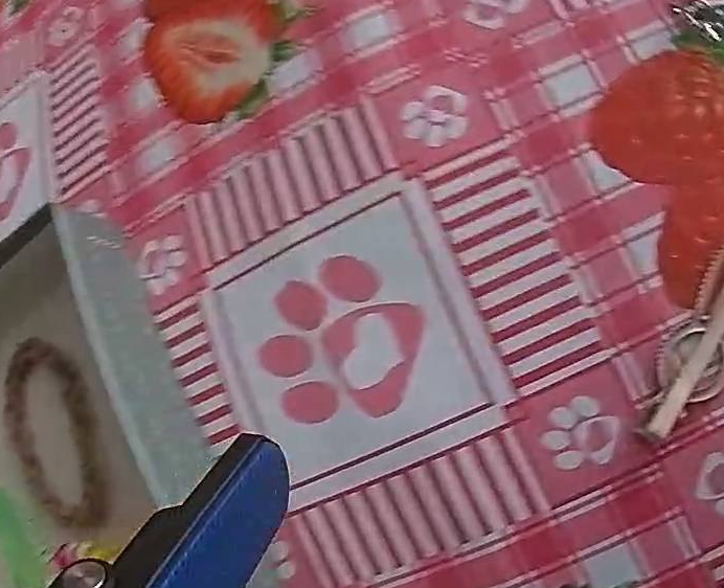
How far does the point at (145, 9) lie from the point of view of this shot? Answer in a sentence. The point at (145, 9) sits 223 millimetres from the camera.
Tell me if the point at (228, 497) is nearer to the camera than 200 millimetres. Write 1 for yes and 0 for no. 1
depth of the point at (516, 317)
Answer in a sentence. The estimated depth of the point at (516, 317) from the camera is 161 millimetres.
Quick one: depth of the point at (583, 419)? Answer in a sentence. The z-distance from the camera to the point at (583, 419) is 152 millimetres.
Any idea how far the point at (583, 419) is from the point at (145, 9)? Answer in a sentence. The point at (583, 419) and the point at (145, 9) are 210 millimetres apart.
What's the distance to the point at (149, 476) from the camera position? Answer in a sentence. The point at (149, 476) lies at roughly 153 millimetres from the camera.
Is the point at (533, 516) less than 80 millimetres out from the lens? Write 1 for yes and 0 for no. 0
